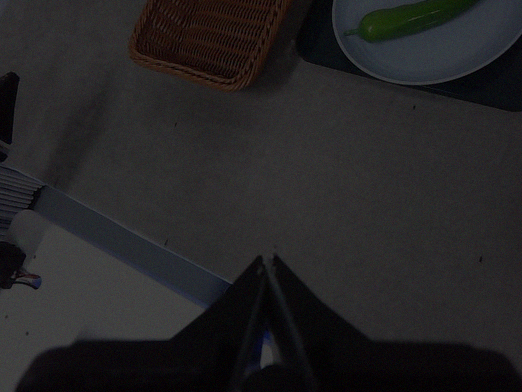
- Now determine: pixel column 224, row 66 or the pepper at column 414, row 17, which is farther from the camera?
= pixel column 224, row 66
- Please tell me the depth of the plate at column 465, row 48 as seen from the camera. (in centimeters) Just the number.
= 38.9
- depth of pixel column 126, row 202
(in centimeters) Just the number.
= 51.9
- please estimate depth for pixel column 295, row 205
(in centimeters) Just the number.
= 43.1
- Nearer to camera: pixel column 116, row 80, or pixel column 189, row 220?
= pixel column 189, row 220
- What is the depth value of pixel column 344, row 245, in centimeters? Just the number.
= 40.1
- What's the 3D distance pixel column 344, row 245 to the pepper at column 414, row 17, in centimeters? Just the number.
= 24.5
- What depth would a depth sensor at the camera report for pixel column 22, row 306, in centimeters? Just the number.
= 56.5
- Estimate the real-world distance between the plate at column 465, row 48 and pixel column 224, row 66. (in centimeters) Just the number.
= 27.7
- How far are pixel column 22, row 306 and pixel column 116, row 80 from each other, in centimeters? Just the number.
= 35.6
